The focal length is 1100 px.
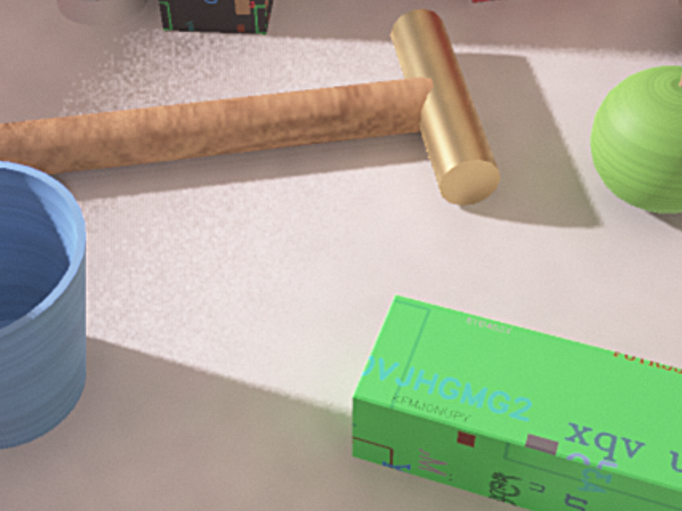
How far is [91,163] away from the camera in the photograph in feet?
1.61

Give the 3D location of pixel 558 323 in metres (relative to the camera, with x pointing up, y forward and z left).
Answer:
(-0.027, 0.441, -0.086)

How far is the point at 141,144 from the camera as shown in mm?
488

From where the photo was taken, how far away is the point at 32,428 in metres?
0.40

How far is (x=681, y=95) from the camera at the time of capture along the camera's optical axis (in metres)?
0.45

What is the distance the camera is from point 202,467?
39.7 cm

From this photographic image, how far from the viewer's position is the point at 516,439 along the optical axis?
359 millimetres

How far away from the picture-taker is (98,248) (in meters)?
0.47

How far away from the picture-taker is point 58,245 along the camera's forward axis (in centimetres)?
40.3

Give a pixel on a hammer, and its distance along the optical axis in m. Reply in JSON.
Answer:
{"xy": [202, 130], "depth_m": 0.490}

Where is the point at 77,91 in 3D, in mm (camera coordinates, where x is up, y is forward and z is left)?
(81, 542, 130)
